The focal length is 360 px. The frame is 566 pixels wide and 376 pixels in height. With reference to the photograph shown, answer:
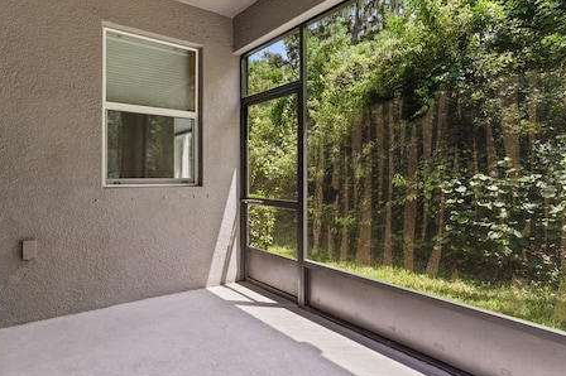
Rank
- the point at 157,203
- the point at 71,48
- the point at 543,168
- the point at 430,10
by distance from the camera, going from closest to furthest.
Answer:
the point at 543,168, the point at 430,10, the point at 71,48, the point at 157,203

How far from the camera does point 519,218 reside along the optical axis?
1.91 metres

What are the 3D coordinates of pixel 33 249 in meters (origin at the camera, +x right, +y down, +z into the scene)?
(-1.86, 0.46, 2.54)

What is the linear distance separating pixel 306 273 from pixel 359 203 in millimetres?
811

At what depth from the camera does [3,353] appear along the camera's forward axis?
2091mm

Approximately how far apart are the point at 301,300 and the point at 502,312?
5.00ft

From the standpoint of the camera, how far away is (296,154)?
3.21m

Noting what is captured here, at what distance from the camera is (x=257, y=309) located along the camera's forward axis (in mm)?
3038

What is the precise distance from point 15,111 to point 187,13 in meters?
1.75

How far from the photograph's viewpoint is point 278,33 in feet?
10.7

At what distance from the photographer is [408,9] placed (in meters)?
2.36

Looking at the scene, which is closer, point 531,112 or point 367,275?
point 531,112

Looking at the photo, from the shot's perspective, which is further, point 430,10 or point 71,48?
point 71,48

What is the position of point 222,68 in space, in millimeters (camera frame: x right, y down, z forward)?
(-620, -1211, 3633)

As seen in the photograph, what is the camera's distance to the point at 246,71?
12.4 ft

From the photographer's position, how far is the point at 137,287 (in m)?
3.12

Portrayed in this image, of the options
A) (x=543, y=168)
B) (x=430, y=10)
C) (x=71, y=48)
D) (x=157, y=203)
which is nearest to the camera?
(x=543, y=168)

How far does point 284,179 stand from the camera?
3.35 m

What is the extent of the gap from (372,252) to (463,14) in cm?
155

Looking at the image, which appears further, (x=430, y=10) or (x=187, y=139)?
(x=187, y=139)

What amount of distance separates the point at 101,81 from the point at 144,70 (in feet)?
1.51

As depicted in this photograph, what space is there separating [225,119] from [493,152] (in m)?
2.42

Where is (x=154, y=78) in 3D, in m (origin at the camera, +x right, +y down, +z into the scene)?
(-1.20, -1.02, 3.28)
